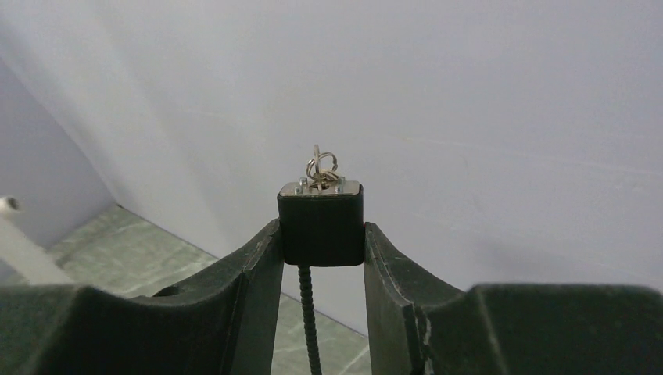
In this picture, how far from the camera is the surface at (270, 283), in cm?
It's 11.0 cm away.
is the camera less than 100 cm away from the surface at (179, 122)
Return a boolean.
true
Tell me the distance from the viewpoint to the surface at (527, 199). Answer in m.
0.185 m or so.
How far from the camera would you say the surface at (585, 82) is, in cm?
The camera is 13.7 cm from the surface at (585, 82).
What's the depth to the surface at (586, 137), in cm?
Close to 14.9 cm.
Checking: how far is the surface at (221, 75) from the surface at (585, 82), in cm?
I get 25.2 cm.
